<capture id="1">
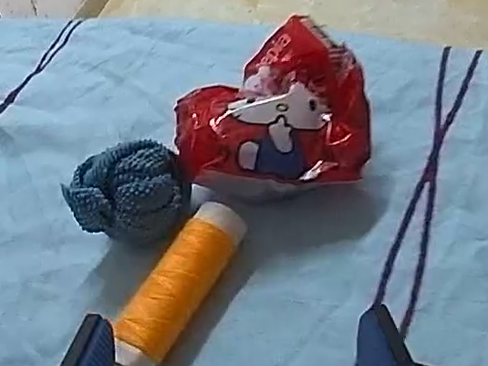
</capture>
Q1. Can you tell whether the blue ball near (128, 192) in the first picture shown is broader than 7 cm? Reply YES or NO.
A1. NO

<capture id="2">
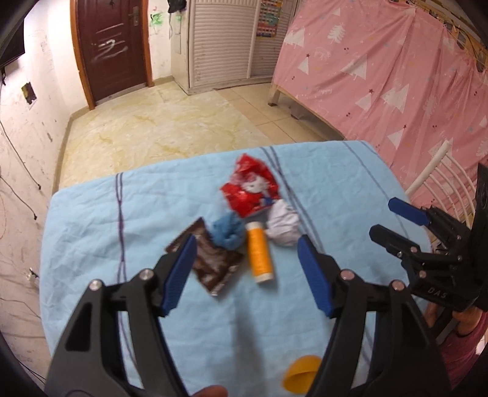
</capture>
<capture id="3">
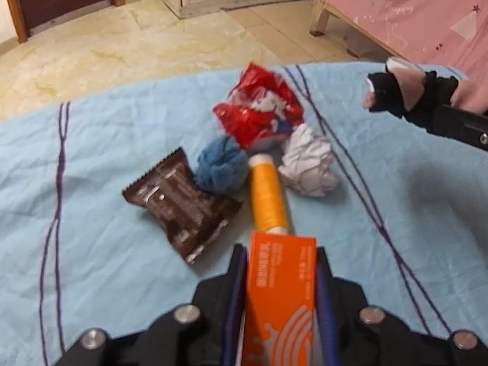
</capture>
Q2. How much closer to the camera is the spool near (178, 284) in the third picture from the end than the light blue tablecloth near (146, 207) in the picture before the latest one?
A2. 2.9 cm

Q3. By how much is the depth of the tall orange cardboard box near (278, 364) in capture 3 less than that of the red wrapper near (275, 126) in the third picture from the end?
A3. 8.3 cm

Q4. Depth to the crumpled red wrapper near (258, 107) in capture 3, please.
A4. about 19.3 cm

